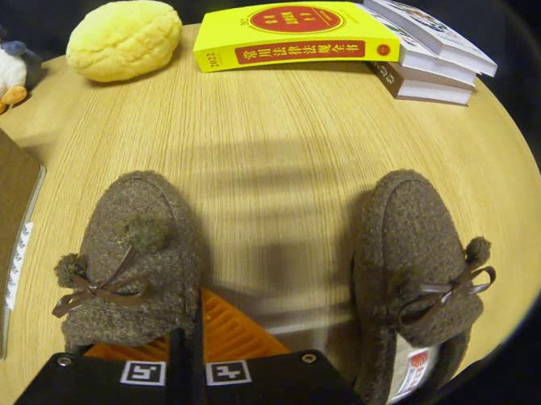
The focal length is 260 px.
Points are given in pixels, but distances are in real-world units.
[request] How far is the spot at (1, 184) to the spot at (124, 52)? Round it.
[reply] 23 centimetres
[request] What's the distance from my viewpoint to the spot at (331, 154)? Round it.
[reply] 24 centimetres
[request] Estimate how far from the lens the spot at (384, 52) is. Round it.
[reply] 26 centimetres
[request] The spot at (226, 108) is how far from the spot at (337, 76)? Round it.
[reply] 16 centimetres
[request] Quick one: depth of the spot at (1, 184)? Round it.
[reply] 15 centimetres
